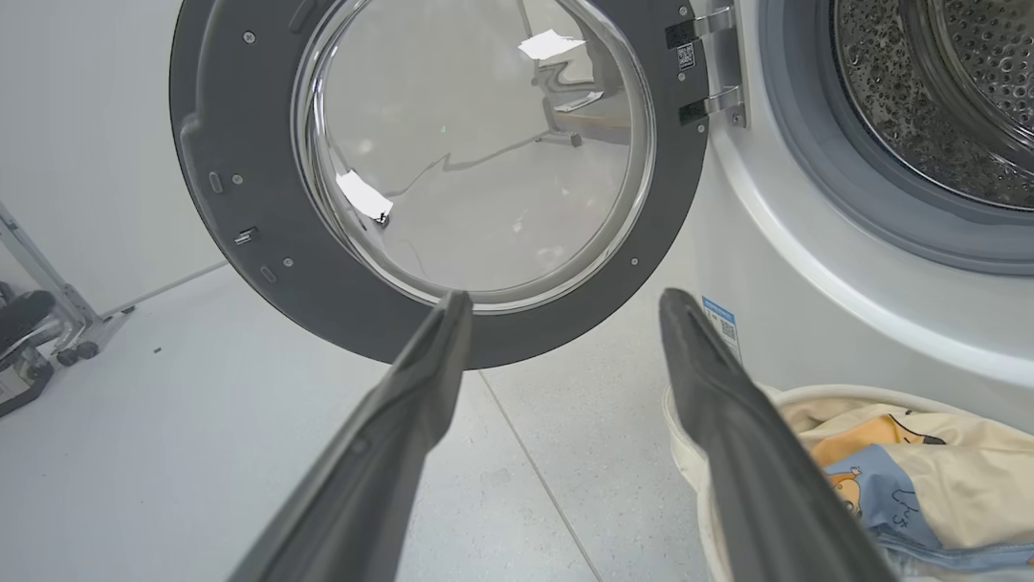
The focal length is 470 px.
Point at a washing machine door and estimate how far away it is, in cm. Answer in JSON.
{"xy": [243, 131], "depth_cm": 34.6}
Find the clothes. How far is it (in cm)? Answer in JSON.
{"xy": [922, 476], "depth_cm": 30.2}
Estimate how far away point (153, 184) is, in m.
1.654
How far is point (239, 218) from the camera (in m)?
0.363
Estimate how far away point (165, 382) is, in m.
1.261
